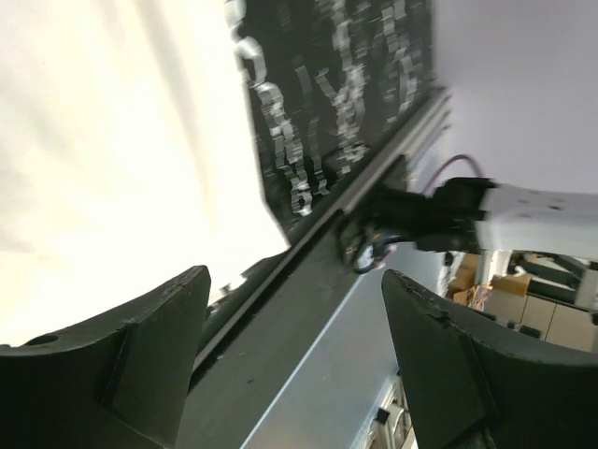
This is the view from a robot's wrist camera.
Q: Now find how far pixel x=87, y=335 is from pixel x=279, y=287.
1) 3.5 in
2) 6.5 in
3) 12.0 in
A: 3
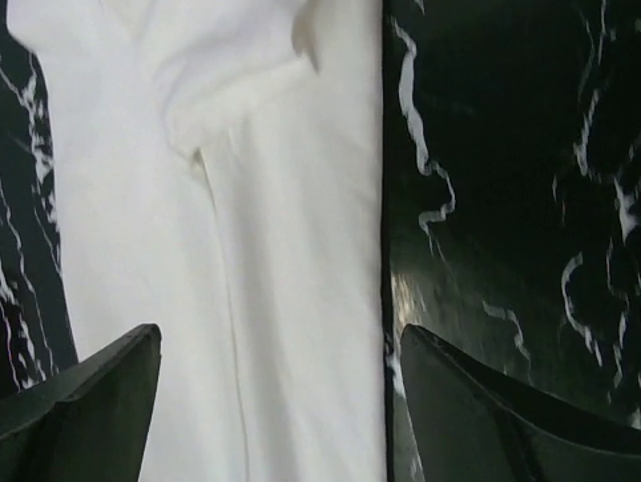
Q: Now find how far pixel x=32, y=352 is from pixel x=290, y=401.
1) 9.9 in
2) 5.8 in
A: 1
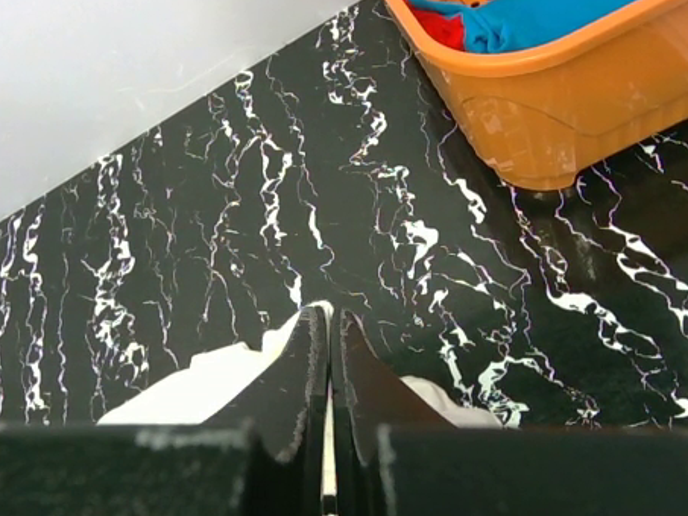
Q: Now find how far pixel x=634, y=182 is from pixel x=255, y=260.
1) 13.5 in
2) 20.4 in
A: 1
